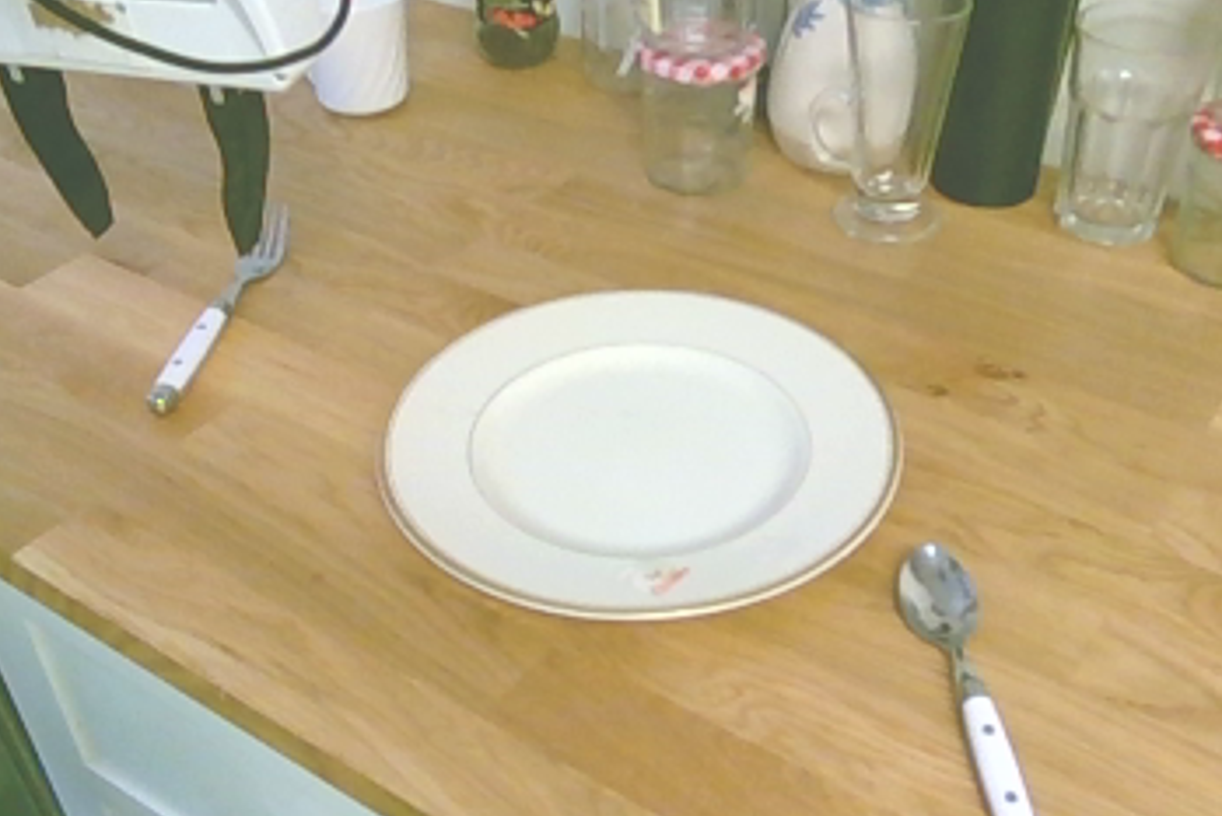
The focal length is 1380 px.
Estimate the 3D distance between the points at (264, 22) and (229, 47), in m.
0.027
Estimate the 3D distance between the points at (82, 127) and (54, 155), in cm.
1.9
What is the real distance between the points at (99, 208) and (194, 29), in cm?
14.6
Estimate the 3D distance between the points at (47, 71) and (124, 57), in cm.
6.0
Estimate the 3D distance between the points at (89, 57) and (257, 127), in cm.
7.7
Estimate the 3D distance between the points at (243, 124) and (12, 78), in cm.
11.8
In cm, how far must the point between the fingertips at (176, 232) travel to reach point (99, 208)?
4.1
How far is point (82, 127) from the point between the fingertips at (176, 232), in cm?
6.6
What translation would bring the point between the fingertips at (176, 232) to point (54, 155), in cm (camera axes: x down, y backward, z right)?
-3.4, 2.3, -5.2
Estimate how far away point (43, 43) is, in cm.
62.4
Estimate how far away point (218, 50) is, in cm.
59.7
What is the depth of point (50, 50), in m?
0.625
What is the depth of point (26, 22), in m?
0.619
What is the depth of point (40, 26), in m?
0.618
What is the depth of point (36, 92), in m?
0.653
